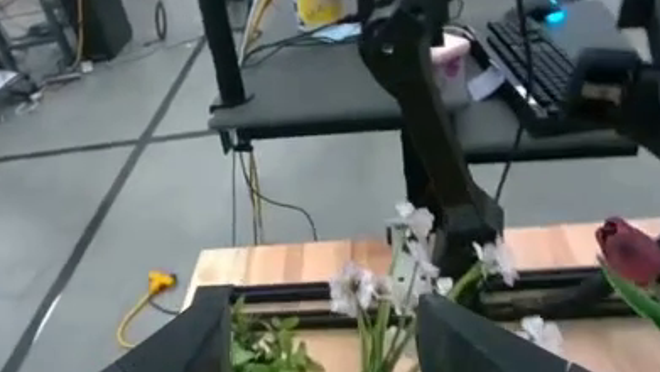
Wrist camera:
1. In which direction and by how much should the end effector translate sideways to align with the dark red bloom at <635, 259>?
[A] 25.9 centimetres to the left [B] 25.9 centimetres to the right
B
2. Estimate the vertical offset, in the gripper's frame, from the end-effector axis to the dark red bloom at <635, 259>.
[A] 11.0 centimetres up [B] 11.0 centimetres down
B
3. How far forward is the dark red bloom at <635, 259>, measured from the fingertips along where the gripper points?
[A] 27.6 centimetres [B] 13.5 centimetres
A
